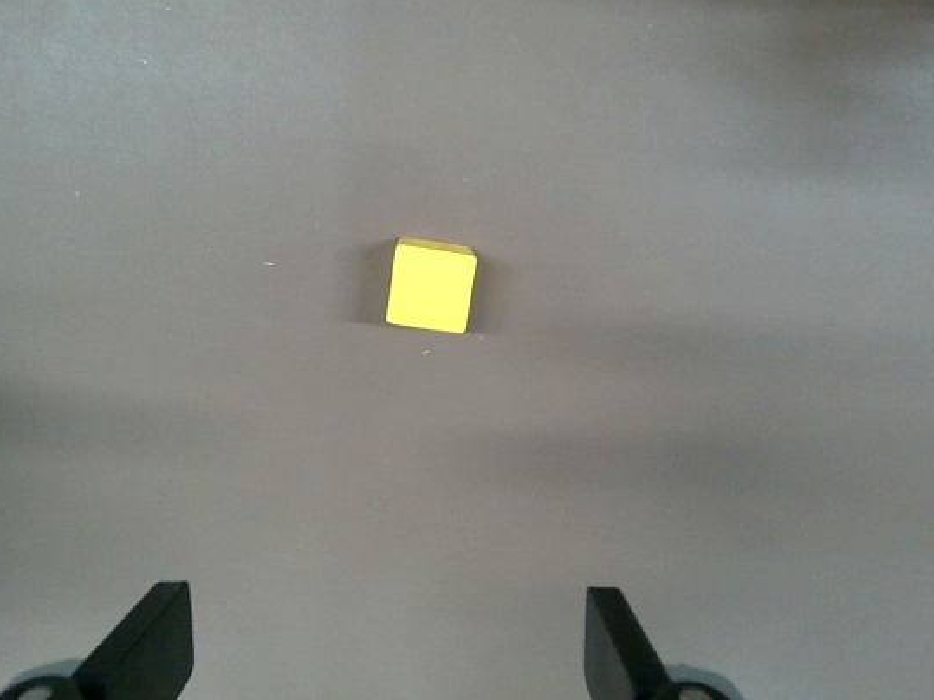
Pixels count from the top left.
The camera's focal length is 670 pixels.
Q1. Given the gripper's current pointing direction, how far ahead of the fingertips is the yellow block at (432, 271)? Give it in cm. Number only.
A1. 25.4

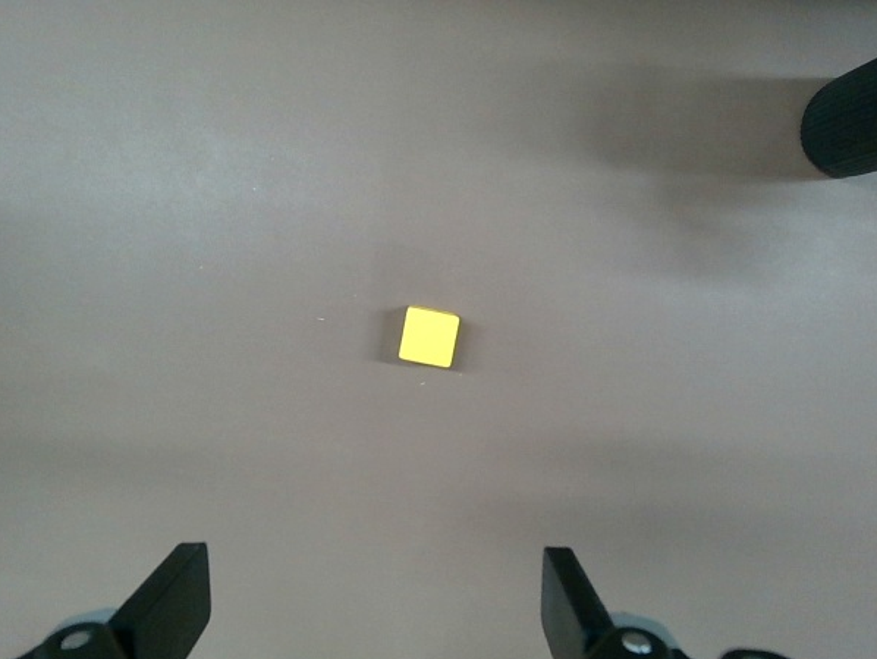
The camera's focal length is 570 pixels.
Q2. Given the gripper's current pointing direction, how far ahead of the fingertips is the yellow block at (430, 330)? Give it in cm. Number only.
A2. 37.3

